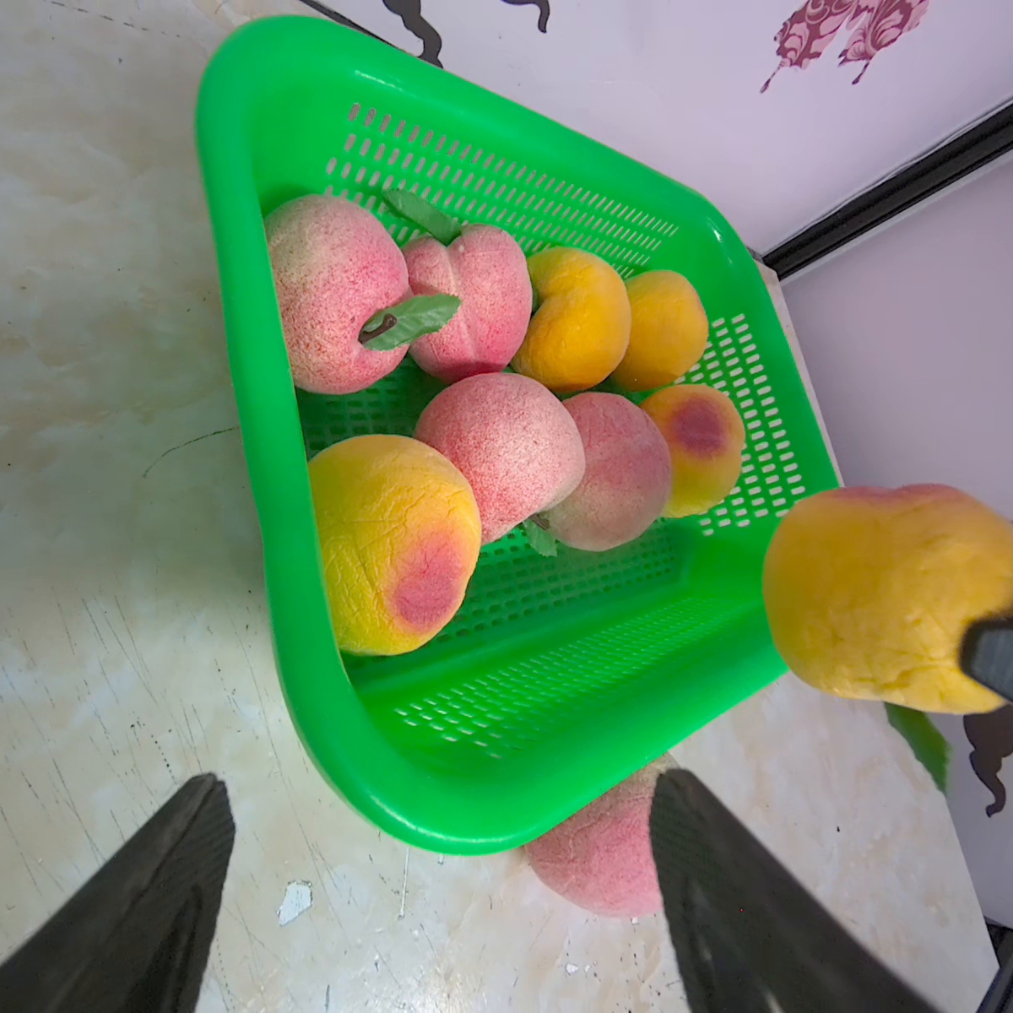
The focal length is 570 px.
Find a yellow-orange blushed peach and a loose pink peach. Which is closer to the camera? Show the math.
Yellow-orange blushed peach: pixel (872, 595), depth: about 17.3 cm
Loose pink peach: pixel (590, 864), depth: about 22.6 cm
Compare the depths: 17.3 < 22.6
Closer: yellow-orange blushed peach
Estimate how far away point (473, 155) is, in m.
0.252
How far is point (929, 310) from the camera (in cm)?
64.3
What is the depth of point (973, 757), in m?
0.598
